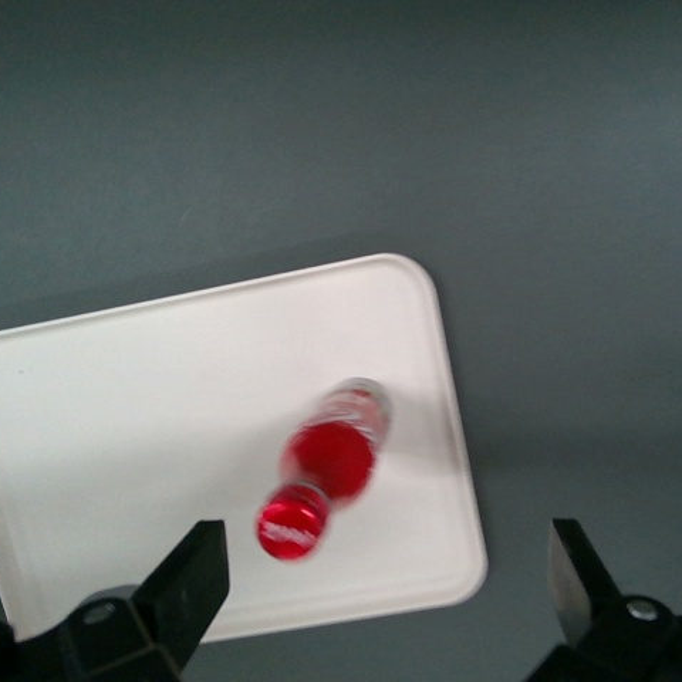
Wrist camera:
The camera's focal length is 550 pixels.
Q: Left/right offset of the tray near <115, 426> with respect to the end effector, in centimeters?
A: Lining my fingers up with the tray near <115, 426> takes a sideways move of 21.8 cm to the left.
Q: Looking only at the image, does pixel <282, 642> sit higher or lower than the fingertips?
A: In the image, pixel <282, 642> appears lower than the fingertips.
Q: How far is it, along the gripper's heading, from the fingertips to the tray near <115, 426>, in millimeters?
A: Only counting the approach direction, the tray near <115, 426> is forward of the fingertip plane by 248 mm.
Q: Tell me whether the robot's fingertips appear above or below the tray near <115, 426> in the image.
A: In the image, the robot's fingertips are below the tray near <115, 426>.
